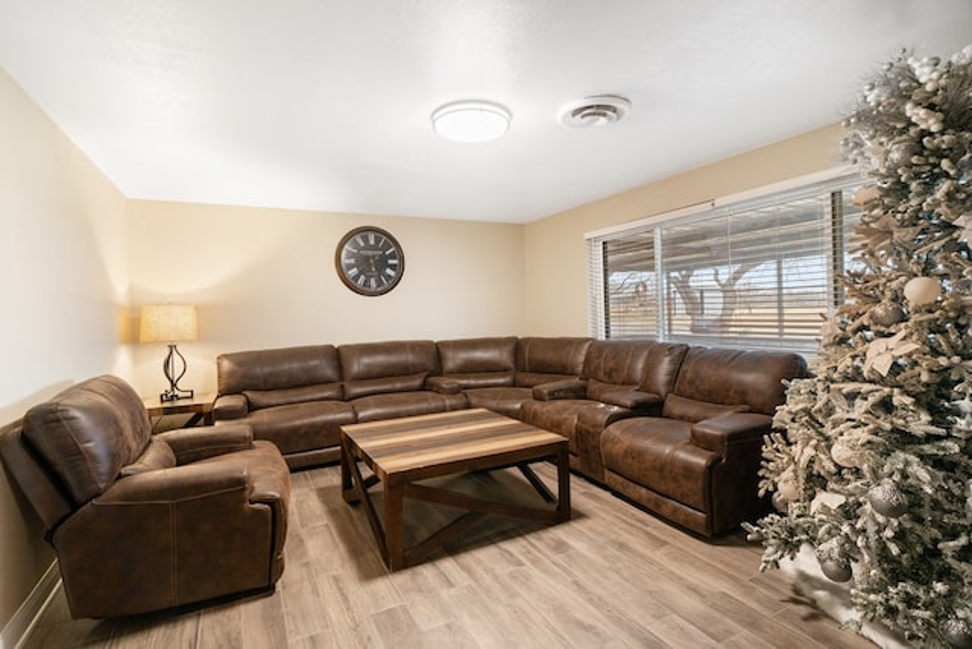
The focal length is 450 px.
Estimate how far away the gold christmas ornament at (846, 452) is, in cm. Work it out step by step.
Edges: (830, 455), (861, 455)
Real size ≈ 11.2 cm
Size in pixels = 861 - 830 = 31 px
Depth = focal length * real size / size in pixels = 450 * 11.2 / 31 = 162.6 cm
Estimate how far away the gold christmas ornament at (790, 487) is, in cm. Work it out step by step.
Edges: (788, 467), (788, 503)
Real size ≈ 15.1 cm
Size in pixels = 503 - 467 = 36 px
Depth = focal length * real size / size in pixels = 450 * 15.1 / 36 = 188.8 cm
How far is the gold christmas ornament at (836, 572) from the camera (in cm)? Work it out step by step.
Edges: (821, 571), (852, 571)
Real size ≈ 11.9 cm
Size in pixels = 852 - 821 = 31 px
Depth = focal length * real size / size in pixels = 450 * 11.9 / 31 = 172.7 cm
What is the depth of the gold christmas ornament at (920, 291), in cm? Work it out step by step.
Edges: (903, 291), (941, 291)
Real size ≈ 12.9 cm
Size in pixels = 941 - 903 = 38 px
Depth = focal length * real size / size in pixels = 450 * 12.9 / 38 = 152.8 cm
